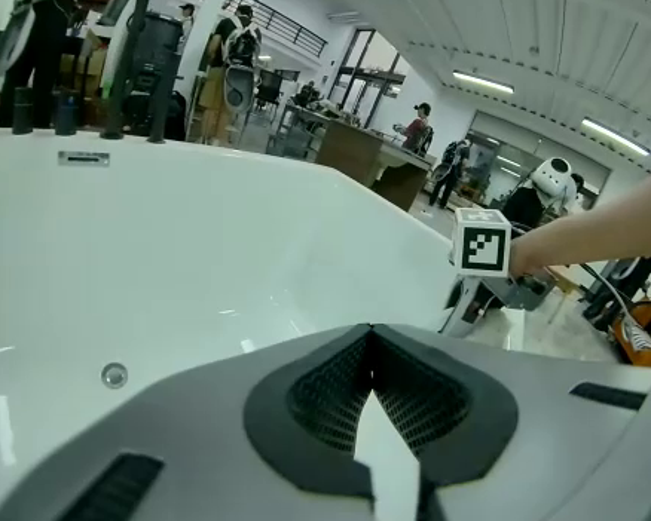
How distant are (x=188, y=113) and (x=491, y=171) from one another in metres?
5.267

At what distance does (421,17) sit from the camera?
1818mm

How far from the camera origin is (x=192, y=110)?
1.897 m

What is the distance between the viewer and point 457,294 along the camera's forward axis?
0.317 metres

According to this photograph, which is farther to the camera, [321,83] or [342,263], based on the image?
[321,83]

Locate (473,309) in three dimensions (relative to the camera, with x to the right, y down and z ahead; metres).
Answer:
(0.195, 0.074, 0.265)

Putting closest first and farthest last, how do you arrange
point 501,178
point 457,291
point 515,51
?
point 457,291 < point 515,51 < point 501,178

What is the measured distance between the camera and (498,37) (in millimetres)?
1435

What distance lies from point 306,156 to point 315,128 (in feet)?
1.704

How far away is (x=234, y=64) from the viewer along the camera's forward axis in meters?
1.449

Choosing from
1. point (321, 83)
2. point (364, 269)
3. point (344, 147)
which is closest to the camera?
point (364, 269)

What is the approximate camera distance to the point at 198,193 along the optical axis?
49.3 cm

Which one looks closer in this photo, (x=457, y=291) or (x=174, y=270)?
(x=457, y=291)

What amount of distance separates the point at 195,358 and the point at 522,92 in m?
5.224

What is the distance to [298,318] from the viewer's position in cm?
74.4

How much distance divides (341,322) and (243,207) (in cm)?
43.5

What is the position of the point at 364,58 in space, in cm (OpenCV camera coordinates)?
(81.3, -510.5, 422.1)

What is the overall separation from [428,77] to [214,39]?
436.4 centimetres

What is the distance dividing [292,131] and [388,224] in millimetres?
2900

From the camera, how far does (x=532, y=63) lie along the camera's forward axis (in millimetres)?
1474

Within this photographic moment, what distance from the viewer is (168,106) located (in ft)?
4.771

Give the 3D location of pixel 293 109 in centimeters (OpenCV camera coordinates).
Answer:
(-48.6, -194.2, 252.7)

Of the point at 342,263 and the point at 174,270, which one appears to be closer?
the point at 174,270
